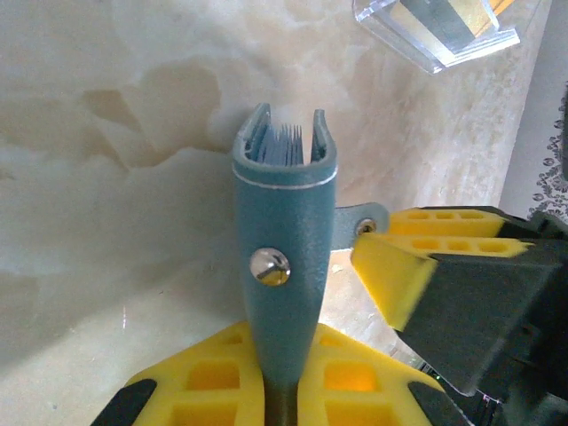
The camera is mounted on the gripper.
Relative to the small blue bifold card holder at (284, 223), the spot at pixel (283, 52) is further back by 6.9cm.
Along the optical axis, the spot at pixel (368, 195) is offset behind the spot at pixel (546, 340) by 7.5cm.
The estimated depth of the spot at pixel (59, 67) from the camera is 7.5cm.
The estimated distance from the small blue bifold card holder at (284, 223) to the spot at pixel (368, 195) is 15.5cm.
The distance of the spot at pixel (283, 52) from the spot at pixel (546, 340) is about 14.0cm.
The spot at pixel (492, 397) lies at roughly 13.4cm from the camera.
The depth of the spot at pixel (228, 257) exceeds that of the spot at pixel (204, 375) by 5.8cm.
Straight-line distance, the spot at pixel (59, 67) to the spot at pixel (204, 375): 7.2cm.
